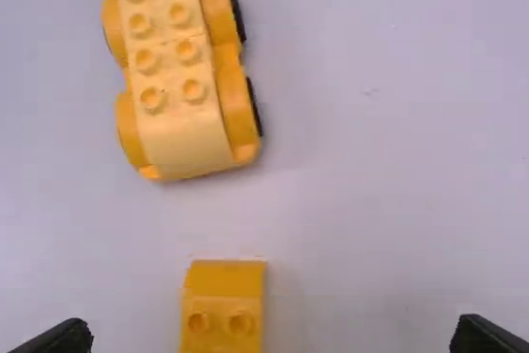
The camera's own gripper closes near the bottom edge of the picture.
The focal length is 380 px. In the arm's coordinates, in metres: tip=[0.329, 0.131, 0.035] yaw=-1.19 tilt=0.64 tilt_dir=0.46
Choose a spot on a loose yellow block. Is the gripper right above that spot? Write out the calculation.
Loose yellow block: pixel (223, 351)
Where the gripper would land: (284, 309)
Gap right in the image ≈ -0.023 m
Gap up in the image ≈ -0.014 m
Image right, in the arm's axes = (cos(yaw), sin(yaw)) = (cos(-1.19), sin(-1.19)) = (0.372, -0.928)
Image up, in the arm's axes = (-sin(yaw), cos(yaw)) = (0.928, 0.372)
Move = gap right × image right + gap up × image up = -0.023 × (0.372, -0.928) + (-0.014) × (0.928, 0.372) = (-0.022, 0.016) m
New position = tip + move = (0.329, 0.131) + (-0.022, 0.016) = (0.307, 0.147) m
Distance to move = √((-0.022)² + 0.016²) = 0.027 m
Lined up (within 0.02 m)? 0.027 ≥ 0.02, so no
